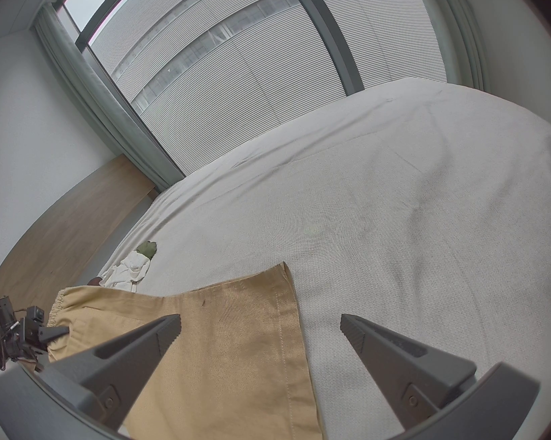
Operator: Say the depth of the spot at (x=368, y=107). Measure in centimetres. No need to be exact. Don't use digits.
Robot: fifty-two centimetres
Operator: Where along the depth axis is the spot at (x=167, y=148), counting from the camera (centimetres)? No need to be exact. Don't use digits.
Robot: one hundred fifteen centimetres
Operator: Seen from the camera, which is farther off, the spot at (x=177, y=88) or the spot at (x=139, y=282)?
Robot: the spot at (x=177, y=88)
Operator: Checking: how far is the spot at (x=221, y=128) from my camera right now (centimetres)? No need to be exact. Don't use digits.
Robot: one hundred nine centimetres
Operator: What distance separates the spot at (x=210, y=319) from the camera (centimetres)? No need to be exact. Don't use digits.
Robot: twenty centimetres
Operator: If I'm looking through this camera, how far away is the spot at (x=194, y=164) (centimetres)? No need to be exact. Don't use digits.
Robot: one hundred twenty-three centimetres
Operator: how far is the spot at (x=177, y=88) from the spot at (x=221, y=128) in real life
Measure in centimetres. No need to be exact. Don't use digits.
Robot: forty-three centimetres
